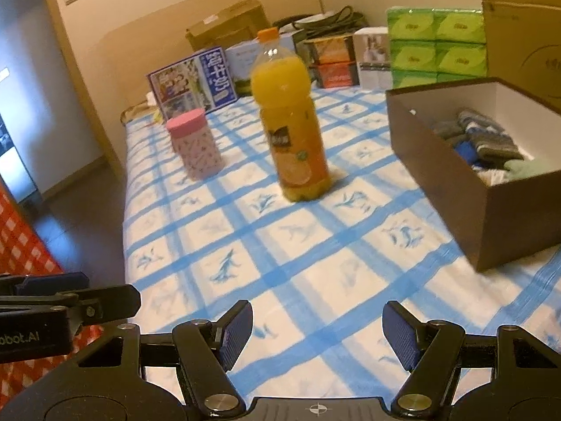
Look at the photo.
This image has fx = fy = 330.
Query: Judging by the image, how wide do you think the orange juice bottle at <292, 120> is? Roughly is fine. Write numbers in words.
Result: eight centimetres
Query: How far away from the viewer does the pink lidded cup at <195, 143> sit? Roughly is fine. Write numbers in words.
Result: sixty-four centimetres
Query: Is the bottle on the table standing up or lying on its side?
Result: Standing upright
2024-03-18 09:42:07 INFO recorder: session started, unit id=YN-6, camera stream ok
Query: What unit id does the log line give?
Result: YN-6
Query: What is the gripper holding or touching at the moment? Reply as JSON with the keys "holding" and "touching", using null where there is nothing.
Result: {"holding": null, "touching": null}
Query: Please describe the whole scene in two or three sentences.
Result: A black two-fingered gripper is open above a table covered with a white and blue checked cloth. On the table are a bottle of orange drink, a patterned cup with a pink lid, and an open brown box with folded fabric items inside. More boxes and green packs are lined up along the back.
